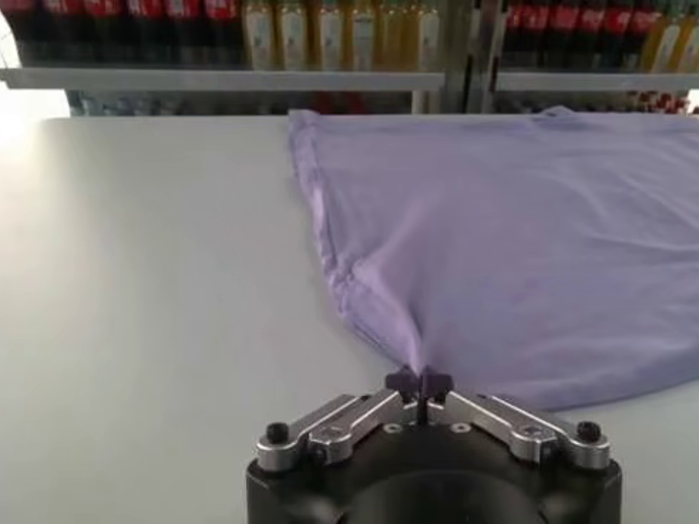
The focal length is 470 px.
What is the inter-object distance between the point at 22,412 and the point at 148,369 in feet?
0.159

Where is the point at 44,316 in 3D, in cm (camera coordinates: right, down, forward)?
(-15.4, 2.8, 25.1)

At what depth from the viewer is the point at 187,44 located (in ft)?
3.128

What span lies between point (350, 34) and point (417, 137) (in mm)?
638

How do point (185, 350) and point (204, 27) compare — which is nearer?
point (185, 350)

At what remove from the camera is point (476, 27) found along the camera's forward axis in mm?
928

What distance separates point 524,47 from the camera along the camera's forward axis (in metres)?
0.972

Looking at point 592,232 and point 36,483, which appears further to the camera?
point 592,232

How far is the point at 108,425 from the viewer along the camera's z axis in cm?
20.0

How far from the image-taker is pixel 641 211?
13.92 inches

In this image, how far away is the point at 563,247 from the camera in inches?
12.42

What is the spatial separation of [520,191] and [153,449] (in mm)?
318

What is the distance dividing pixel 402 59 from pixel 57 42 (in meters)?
0.665

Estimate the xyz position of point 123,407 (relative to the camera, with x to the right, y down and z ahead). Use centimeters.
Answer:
(-9.5, 6.2, 20.6)

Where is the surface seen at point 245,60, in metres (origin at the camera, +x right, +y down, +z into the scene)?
(-0.212, -0.414, 0.987)

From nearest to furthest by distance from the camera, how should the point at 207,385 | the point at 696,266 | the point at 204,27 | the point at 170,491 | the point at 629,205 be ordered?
the point at 170,491 → the point at 207,385 → the point at 696,266 → the point at 629,205 → the point at 204,27

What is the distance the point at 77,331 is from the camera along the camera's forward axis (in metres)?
0.243

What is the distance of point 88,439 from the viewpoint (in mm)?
194

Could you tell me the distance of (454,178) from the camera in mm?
393

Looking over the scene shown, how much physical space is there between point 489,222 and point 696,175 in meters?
0.238

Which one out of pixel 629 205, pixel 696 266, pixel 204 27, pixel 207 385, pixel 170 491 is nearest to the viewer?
pixel 170 491

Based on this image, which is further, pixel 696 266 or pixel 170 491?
pixel 696 266

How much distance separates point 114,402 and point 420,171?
0.953ft
